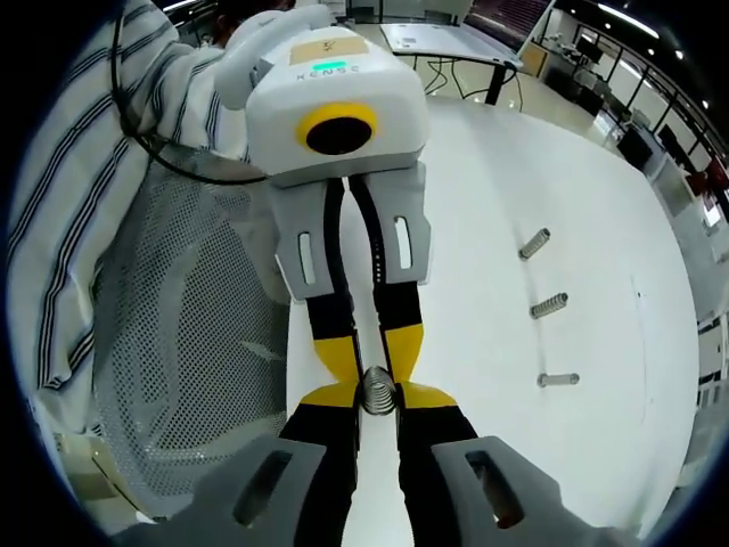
The distance between the lens and the point at <480, 272> is 25.7 centimetres.
By my estimate, the point at <457, 194> is 30.1 centimetres from the camera.
Looking at the point at <169, 243> and the point at <485, 400>, the camera sits closer to the point at <169, 243>.
The picture puts the point at <293, 227> at a depth of 11.6 centimetres.
The point at <545, 437> lies at roughly 18.0 centimetres from the camera.
Along the camera's viewing axis, the point at <272, 316> is 25.9 centimetres out.
